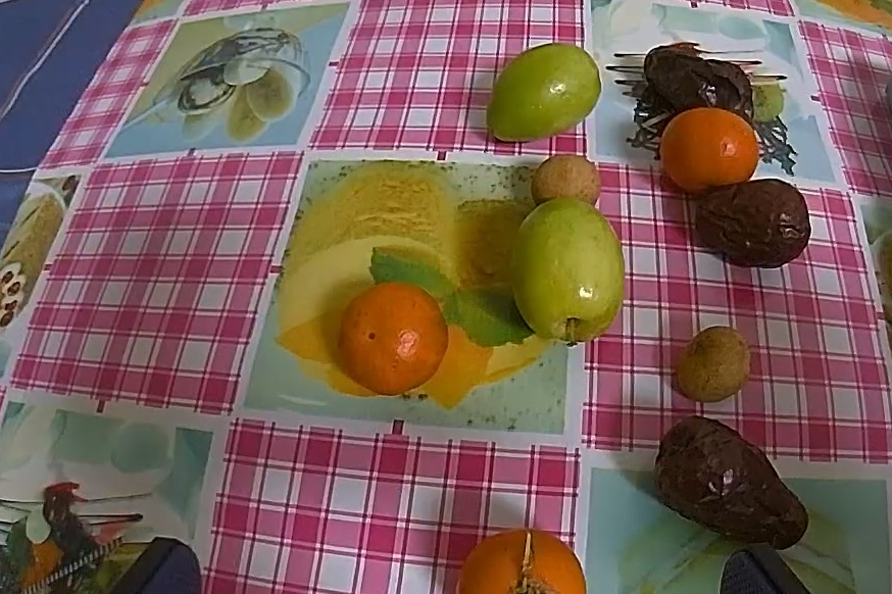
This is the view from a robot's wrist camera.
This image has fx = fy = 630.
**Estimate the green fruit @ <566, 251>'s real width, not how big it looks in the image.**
Close to 3.6 cm.

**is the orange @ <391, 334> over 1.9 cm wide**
Yep

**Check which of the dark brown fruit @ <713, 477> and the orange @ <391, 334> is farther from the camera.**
The orange is more distant.

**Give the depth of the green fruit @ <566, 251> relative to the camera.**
It's roughly 19.0 cm from the lens.

